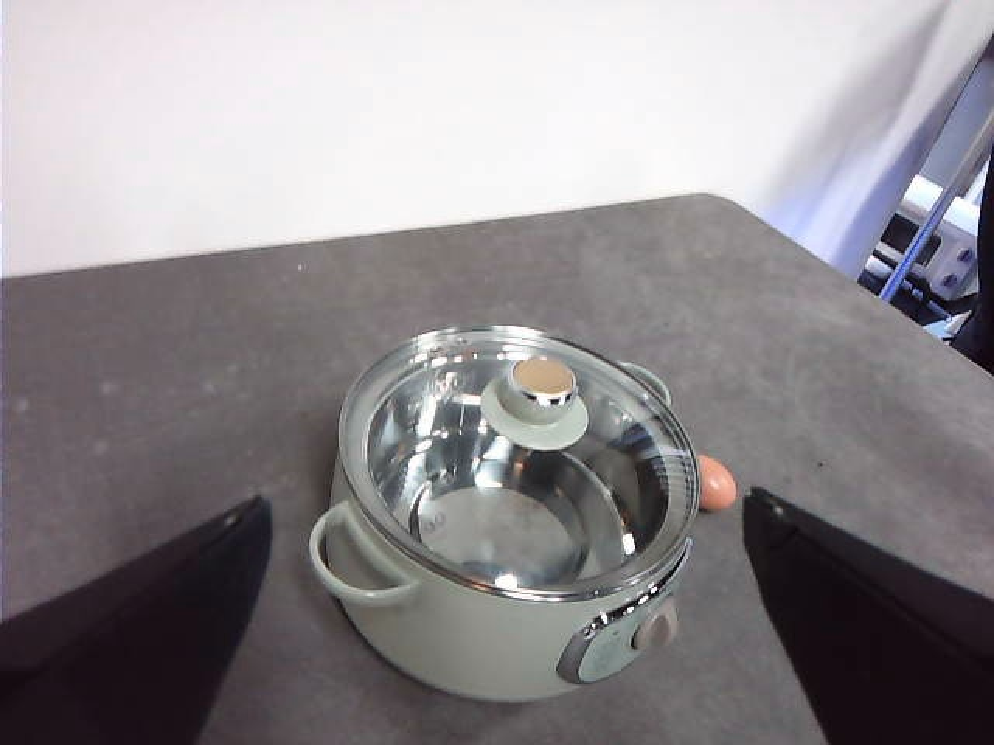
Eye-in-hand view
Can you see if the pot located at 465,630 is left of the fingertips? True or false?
True.
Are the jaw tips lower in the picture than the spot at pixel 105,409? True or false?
True.
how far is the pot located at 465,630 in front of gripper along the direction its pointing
Approx. 8.1 inches.
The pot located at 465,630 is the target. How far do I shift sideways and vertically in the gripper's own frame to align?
Left by 1.0 inches / down by 7.9 inches.
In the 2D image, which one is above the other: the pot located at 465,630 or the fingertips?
The fingertips.
